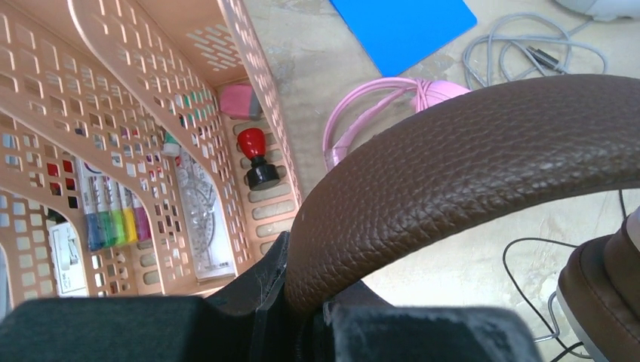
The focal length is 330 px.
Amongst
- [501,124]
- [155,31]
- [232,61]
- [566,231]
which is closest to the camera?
[501,124]

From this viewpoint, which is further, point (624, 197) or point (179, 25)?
point (624, 197)

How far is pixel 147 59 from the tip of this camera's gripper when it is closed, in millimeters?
214

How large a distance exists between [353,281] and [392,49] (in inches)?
17.57

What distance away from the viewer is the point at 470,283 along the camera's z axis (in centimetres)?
42.2

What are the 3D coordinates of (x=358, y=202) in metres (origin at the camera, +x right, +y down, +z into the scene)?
(0.007, 0.004, 0.069)

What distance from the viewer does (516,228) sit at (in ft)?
1.404

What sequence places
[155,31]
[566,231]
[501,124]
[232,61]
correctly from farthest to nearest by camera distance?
1. [566,231]
2. [232,61]
3. [155,31]
4. [501,124]

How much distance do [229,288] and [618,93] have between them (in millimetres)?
94

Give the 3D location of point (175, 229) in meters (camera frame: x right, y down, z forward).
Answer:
(-0.185, 0.056, 0.400)

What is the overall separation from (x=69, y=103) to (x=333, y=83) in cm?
30.2

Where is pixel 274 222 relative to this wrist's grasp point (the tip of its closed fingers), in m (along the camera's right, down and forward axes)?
(-0.060, 0.027, 0.284)

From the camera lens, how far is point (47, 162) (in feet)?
1.090

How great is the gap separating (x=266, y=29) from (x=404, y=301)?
0.422m

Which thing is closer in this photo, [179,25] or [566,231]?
[179,25]

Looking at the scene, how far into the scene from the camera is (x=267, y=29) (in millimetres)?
464

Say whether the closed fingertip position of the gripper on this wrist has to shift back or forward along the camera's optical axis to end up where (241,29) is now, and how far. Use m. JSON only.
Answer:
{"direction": "forward", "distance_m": 0.099}

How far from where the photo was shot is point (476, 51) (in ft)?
1.492

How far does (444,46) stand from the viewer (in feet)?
1.497

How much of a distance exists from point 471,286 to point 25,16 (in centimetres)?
52.7

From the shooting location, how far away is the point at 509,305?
41.8 cm

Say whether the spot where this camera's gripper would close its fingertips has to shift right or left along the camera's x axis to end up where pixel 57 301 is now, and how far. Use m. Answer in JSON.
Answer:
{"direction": "left", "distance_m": 0.020}

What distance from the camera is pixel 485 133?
6.3cm

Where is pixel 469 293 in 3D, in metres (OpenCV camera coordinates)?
(0.189, 0.143, 0.421)

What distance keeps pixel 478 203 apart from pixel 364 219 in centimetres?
2.2

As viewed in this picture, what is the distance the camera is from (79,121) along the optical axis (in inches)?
10.98

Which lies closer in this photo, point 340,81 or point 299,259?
point 299,259
